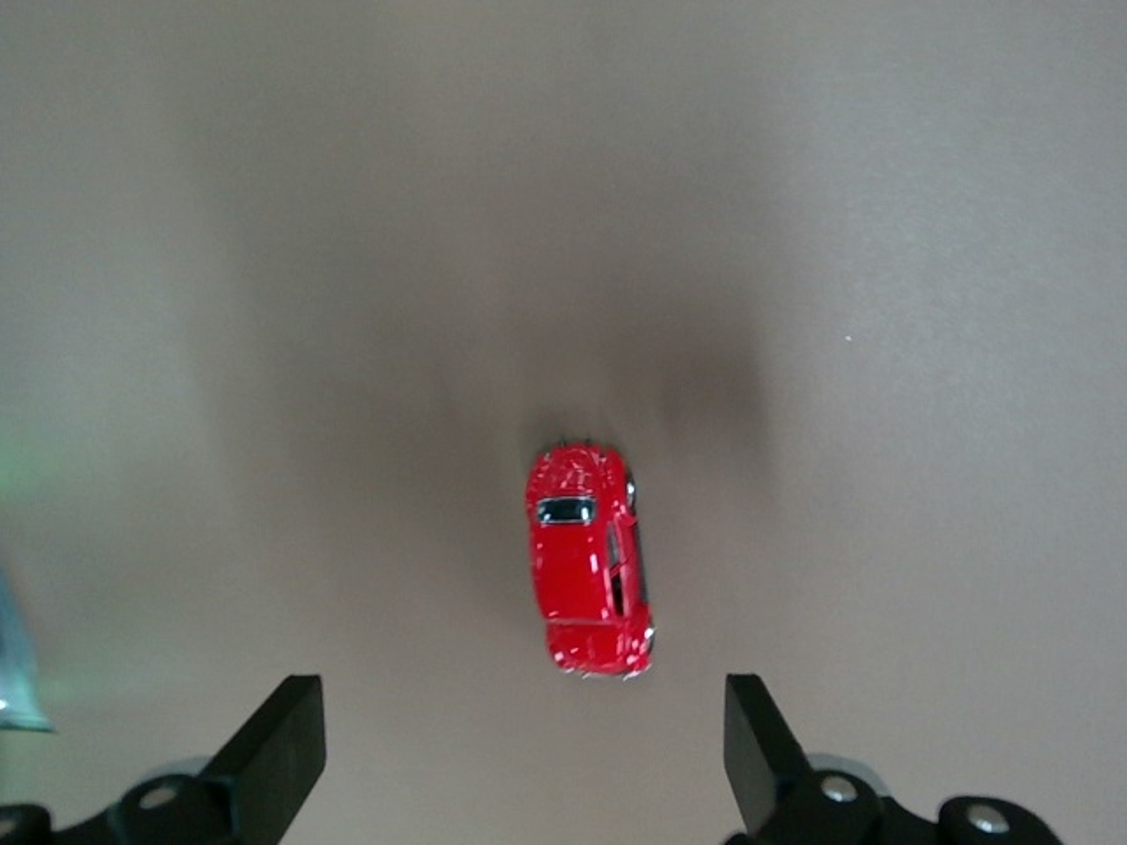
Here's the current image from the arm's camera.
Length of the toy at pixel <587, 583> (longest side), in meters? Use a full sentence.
The overall length of the toy at pixel <587, 583> works out to 0.085 m.
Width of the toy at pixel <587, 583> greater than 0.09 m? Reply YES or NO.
NO
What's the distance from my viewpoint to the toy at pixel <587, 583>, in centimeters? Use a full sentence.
The range from the camera to the toy at pixel <587, 583> is 22.8 cm.
